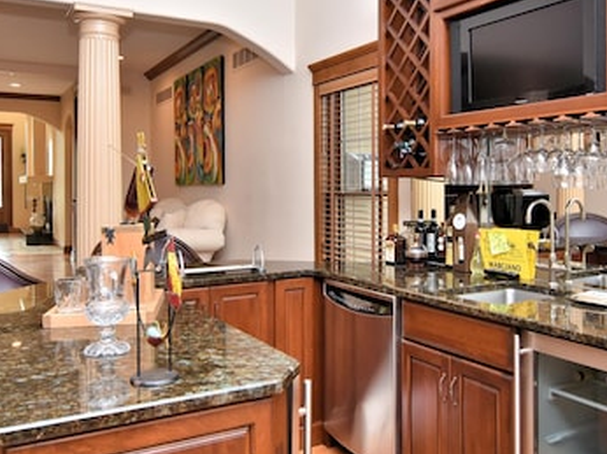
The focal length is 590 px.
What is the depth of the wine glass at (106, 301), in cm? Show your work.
Opposite edges: (107, 256), (106, 358)
Real size ~ 28.8 cm
Size in pixels = sqrt((107 - 106)**2 + (358 - 256)**2) = 102 px
Depth = focal length * real size / size in pixels = 590 * 28.8 / 102 = 166.6 cm
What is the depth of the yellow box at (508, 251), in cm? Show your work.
Opposite edges: (477, 247), (539, 247)
Real size ~ 29.0 cm
Size in pixels = 539 - 477 = 62 px
Depth = focal length * real size / size in pixels = 590 * 29.0 / 62 = 276.0 cm
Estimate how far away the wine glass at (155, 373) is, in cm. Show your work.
Opposite edges: (170, 308), (176, 381)
Real size ~ 16.9 cm
Size in pixels = sqrt((176 - 170)**2 + (381 - 308)**2) = 73 px
Depth = focal length * real size / size in pixels = 590 * 16.9 / 73 = 136.6 cm
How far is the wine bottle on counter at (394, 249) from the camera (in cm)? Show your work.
Opposite edges: (394, 228), (394, 265)
Real size ~ 21.4 cm
Size in pixels = 265 - 228 = 37 px
Depth = focal length * real size / size in pixels = 590 * 21.4 / 37 = 341.2 cm
